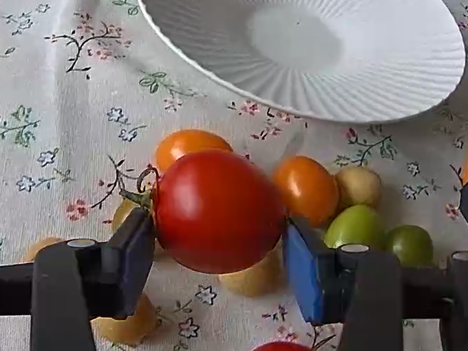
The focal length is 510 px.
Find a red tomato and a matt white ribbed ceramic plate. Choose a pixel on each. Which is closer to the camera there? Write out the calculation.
Red tomato: pixel (219, 213), depth ~ 13.5 cm
Matt white ribbed ceramic plate: pixel (307, 20), depth ~ 34.7 cm
Comparison: 13.5 < 34.7
Closer to the camera: red tomato
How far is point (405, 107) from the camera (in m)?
0.26
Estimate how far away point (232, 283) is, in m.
0.20
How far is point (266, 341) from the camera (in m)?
0.20
